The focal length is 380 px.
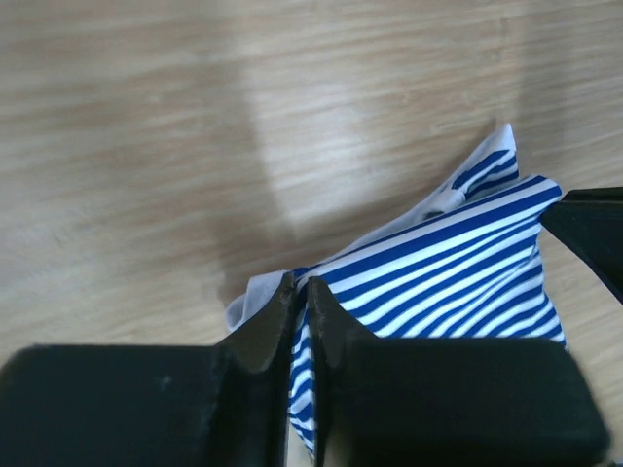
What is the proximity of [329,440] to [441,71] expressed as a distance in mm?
156

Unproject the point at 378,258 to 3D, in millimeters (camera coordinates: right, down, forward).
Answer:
(27, 9, 159)

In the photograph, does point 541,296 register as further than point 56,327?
Yes

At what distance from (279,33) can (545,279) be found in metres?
0.216

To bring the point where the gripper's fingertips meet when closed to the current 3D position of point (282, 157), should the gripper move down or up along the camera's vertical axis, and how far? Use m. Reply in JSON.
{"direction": "up", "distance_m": 0.050}

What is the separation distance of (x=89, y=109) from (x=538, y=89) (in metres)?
0.196

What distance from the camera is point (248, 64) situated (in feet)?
0.453

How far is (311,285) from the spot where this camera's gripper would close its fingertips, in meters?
0.020

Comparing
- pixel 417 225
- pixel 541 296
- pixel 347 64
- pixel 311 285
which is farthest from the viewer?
pixel 541 296

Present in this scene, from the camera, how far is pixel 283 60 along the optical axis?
14.2cm

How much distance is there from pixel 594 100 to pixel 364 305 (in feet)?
0.542

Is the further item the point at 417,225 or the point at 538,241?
the point at 538,241

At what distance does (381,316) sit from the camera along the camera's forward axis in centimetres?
17.0

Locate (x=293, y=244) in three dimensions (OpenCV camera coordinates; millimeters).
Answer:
(-9, 4, 172)

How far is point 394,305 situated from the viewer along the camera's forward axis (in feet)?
0.563

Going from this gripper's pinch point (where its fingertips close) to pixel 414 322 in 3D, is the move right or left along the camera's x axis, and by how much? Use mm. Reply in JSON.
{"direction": "right", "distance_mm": 51}

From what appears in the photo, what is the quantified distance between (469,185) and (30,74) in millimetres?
173

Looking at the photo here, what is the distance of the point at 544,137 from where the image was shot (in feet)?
0.648

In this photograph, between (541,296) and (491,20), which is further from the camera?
(541,296)

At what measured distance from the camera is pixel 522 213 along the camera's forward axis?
17.3 cm

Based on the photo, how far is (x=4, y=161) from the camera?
0.408ft

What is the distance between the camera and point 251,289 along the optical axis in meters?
0.163

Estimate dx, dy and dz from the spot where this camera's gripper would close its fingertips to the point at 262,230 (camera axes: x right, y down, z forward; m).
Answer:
(-0.018, -0.021, 0.015)

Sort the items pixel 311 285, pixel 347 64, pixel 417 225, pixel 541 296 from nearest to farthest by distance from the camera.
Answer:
pixel 311 285 < pixel 347 64 < pixel 417 225 < pixel 541 296

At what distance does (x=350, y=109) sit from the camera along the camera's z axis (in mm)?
157

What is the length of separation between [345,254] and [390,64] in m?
0.080

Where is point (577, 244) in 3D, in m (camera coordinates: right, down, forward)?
(0.122, 0.004, 0.174)
